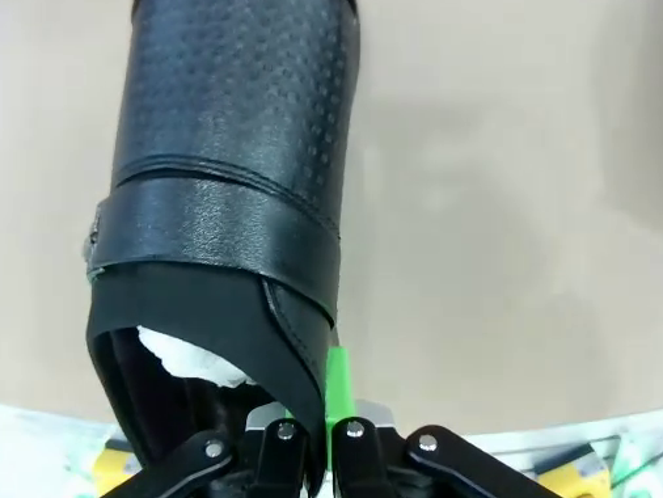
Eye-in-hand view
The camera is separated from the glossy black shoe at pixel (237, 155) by 4.3 inches.
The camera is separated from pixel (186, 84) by 4.3 inches.
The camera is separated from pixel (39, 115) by 10.4 inches.
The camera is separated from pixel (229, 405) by 5.7 inches.
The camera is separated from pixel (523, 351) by 11.3 inches.
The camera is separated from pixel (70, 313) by 11.5 inches.
